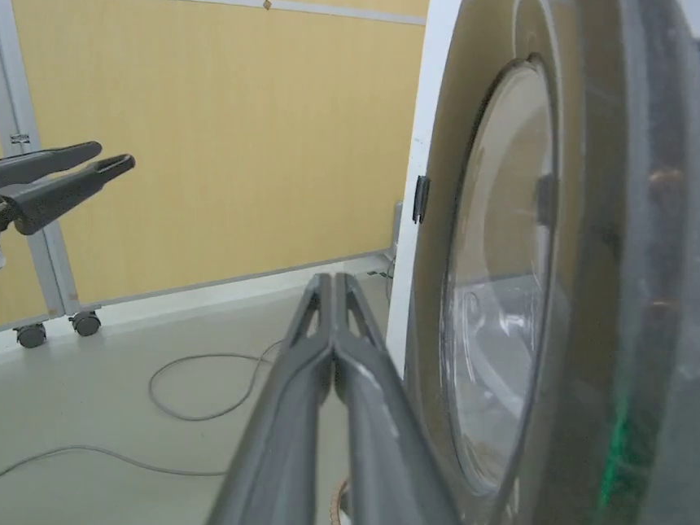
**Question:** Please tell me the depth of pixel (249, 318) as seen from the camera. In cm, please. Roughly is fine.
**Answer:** approximately 107 cm

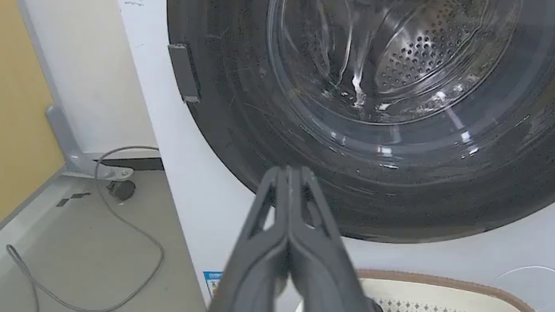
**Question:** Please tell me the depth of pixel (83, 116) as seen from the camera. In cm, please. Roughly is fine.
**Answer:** approximately 114 cm

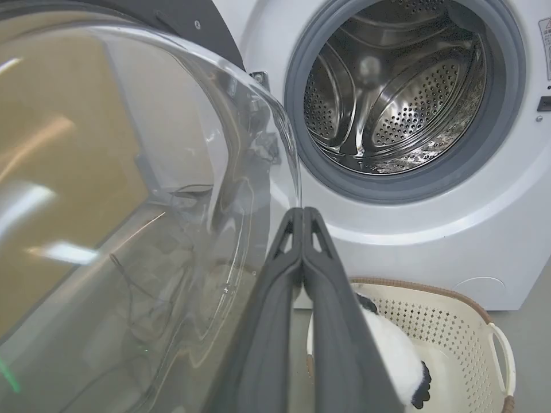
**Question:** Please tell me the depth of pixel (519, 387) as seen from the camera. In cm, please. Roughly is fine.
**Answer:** approximately 46 cm

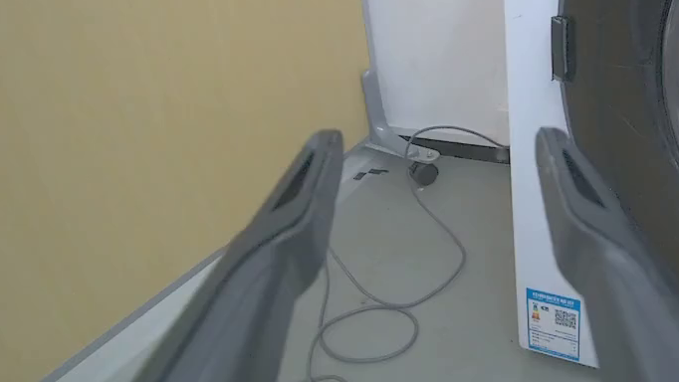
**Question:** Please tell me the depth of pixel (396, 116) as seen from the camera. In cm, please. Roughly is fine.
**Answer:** approximately 128 cm

